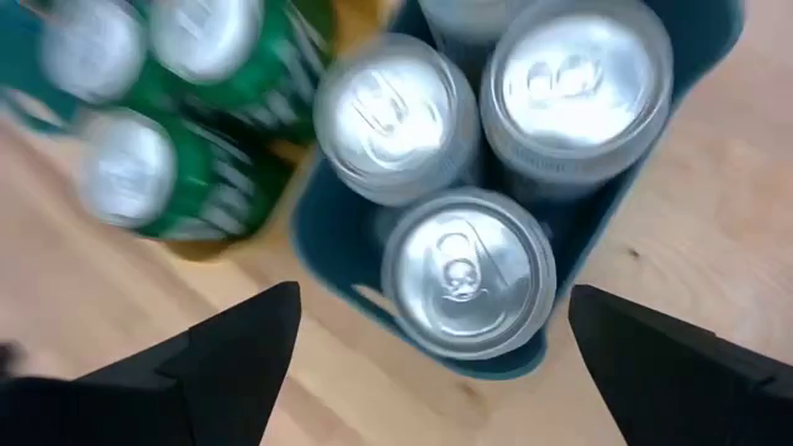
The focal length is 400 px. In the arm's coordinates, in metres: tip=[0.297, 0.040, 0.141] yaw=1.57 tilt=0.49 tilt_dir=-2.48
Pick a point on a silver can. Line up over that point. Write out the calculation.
Silver can: at (470, 273)
Where the gripper would land: (455, 281)
Offset right in the image ≈ 0.004 m
Offset up in the image ≈ 0.003 m
Image right, in the arm's axes = (cos(yaw), sin(yaw)) = (cos(1.57), sin(1.57)) = (0.001, 1.000)
Image up, in the arm's axes = (-sin(yaw), cos(yaw)) = (-1.000, 0.001)
Move = offset right * image right + offset up * image up = 0.004 * (0.001, 1.000) + 0.003 * (-1.000, 0.001) = (-0.003, 0.004) m
New position = tip + move = (0.297, 0.040) + (-0.003, 0.004) = (0.294, 0.044) m
Length of the move = sqrt((-0.003)^2 + 0.004^2) = 0.005 m
Lined up before the move (within 0.02 m)? 0.005 < 0.02, so yes
